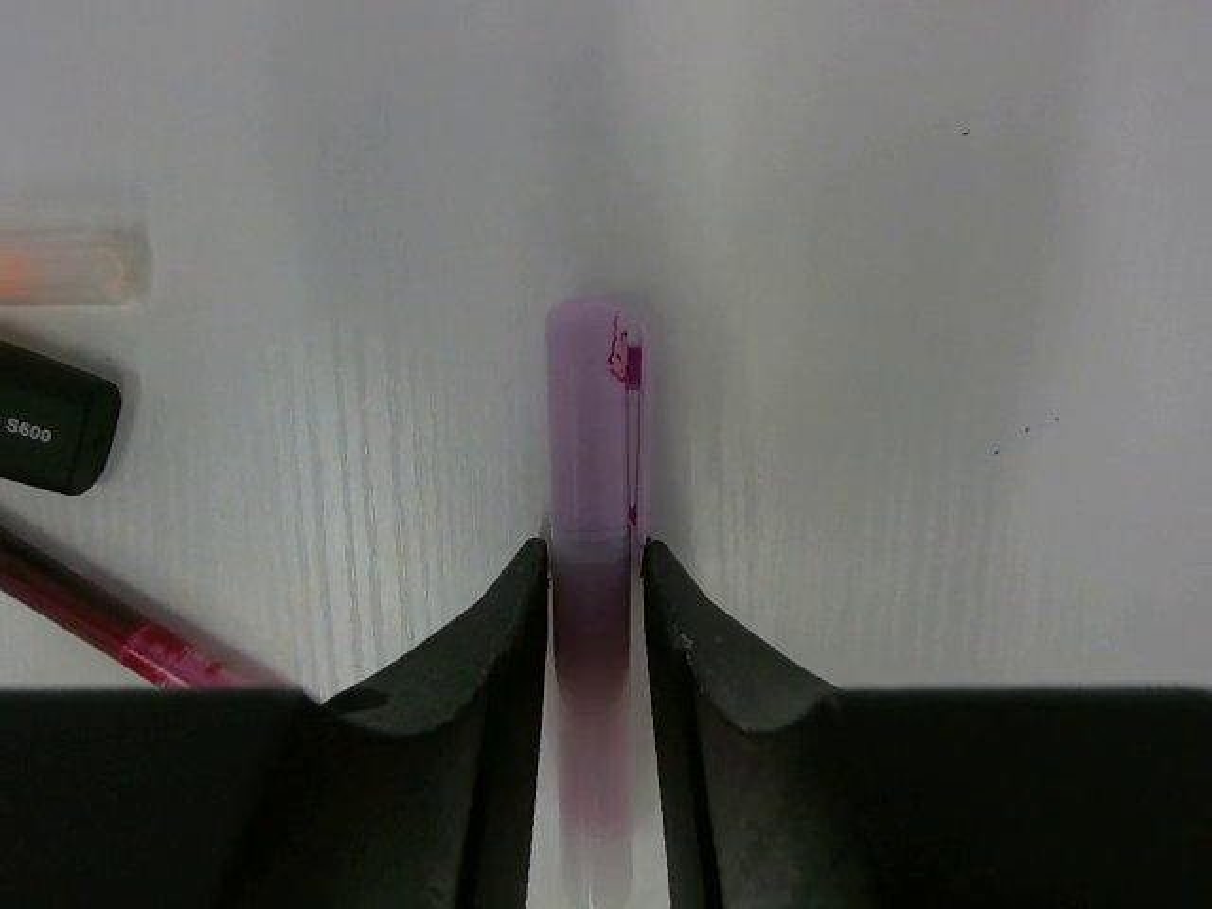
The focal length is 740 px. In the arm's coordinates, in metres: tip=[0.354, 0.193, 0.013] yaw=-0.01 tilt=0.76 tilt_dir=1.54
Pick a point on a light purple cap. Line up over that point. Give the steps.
Light purple cap: at (593, 436)
Spot straight below the gripper: (592, 559)
Gap right in the image ≈ 0.001 m
Gap up in the image ≈ 0.026 m
Image right, in the arm's axes = (cos(yaw), sin(yaw)) = (cos(-0.01), sin(-0.01)) = (1.000, -0.010)
Image up, in the arm's axes = (-sin(yaw), cos(yaw)) = (0.010, 1.000)
Move = gap right × image right + gap up × image up = 0.001 × (1.000, -0.010) + 0.026 × (0.010, 1.000) = (0.001, 0.026) m
New position = tip + move = (0.354, 0.193) + (0.001, 0.026) = (0.355, 0.219) m
Distance to move = √(0.001² + 0.026²) = 0.026 m
Lined up to begin with (within 0.02 m)? 0.026 ≥ 0.02, so no
